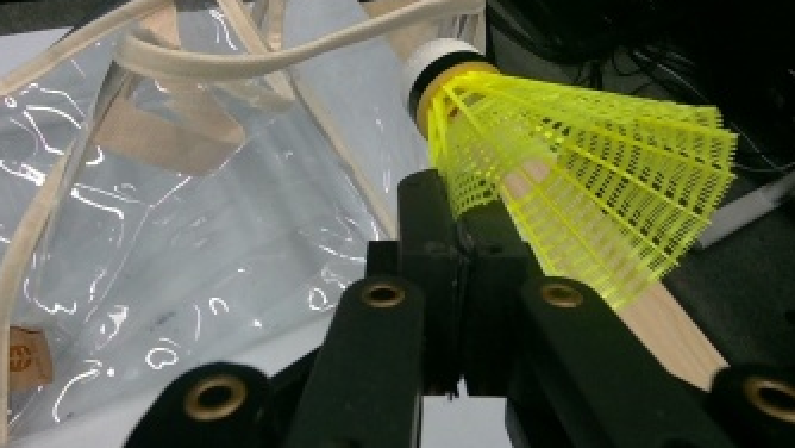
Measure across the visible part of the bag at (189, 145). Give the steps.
True size ≈ 22.3 cm
Edge pixels: (92, 20), (321, 313)
Apparent size = √((321 - 92)² + (313 - 20)²) = 372 px
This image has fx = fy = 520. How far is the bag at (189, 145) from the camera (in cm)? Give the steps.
Distance = focal length · true size / apparent size = 520 · 22.3 / 372 = 31.2 cm
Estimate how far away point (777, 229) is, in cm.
138.2
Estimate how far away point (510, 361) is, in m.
0.078
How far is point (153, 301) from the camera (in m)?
0.304
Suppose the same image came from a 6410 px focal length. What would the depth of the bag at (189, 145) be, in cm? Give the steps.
Distance = focal length · true size / apparent size = 6410 · 22.3 / 372 = 384.3 cm
